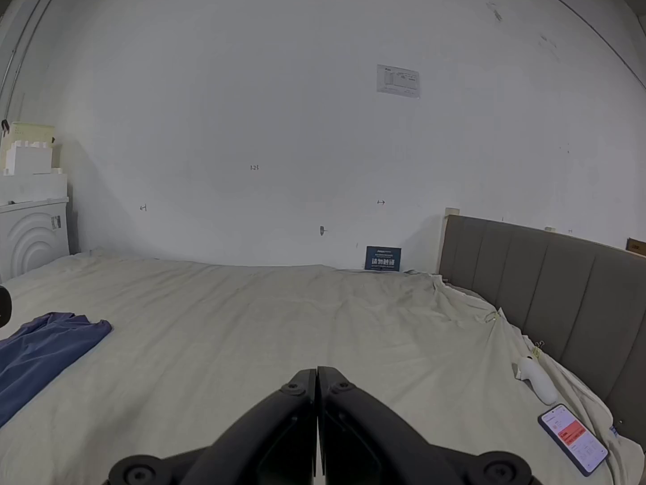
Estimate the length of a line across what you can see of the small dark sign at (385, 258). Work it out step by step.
True size ≈ 17.4 cm
Edges: (365, 257), (399, 260)
Size in pixels = √((399 − 365)² + (260 − 257)²) = 34 px
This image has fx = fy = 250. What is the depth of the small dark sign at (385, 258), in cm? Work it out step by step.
Distance from the camera = focal length × true size ÷ size in pixels = 250 × 17.4 ÷ 34 = 127.9 cm
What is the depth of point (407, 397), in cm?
38.5
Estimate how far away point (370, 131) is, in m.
1.09
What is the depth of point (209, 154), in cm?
109.6
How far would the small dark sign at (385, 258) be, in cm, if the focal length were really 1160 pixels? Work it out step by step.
Distance from the camera = focal length × true size ÷ size in pixels = 1160 × 17.4 ÷ 34 = 593.6 cm
